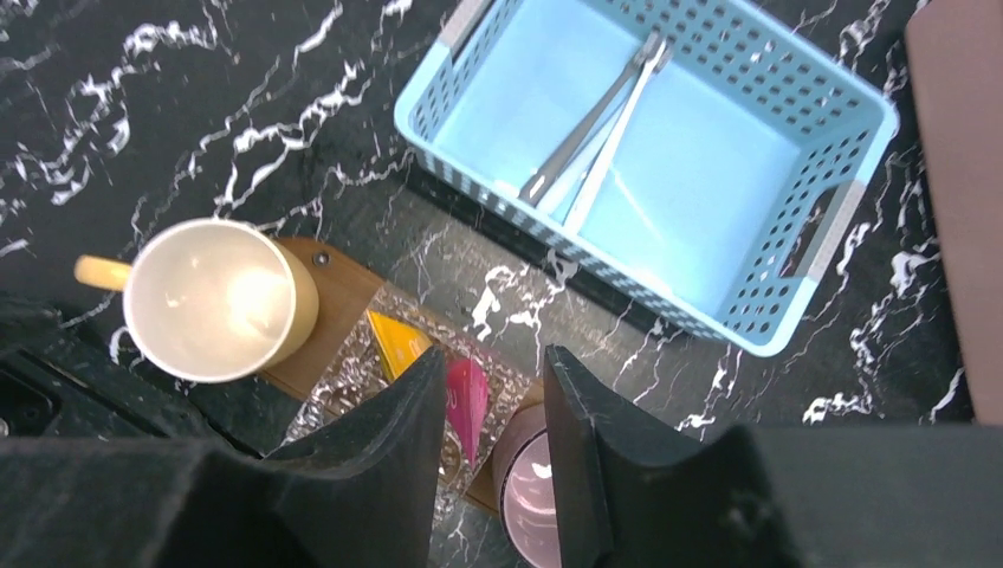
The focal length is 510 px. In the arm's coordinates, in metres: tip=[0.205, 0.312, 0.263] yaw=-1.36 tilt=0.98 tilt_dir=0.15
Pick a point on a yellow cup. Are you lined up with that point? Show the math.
Yellow cup: pixel (218, 286)
Where the gripper would land if lowered straight down: (461, 346)
Gap right in the picture: about -0.143 m
Gap up in the picture: about 0.036 m
Picture right, in the arm's axes = (cos(yaw), sin(yaw)) = (cos(-1.36), sin(-1.36)) = (0.209, -0.978)
Picture up, in the arm's axes = (-sin(yaw), cos(yaw)) = (0.978, 0.209)
Move = gap right * picture right + gap up * picture up = -0.143 * (0.209, -0.978) + 0.036 * (0.978, 0.209) = (0.005, 0.147) m
Goal = tip + move = (0.205, 0.312) + (0.005, 0.147) = (0.210, 0.459) m
Distance to move = sqrt(0.005^2 + 0.147^2) = 0.147 m
Lined up (within 0.02 m)? 0.147 >= 0.02, so no
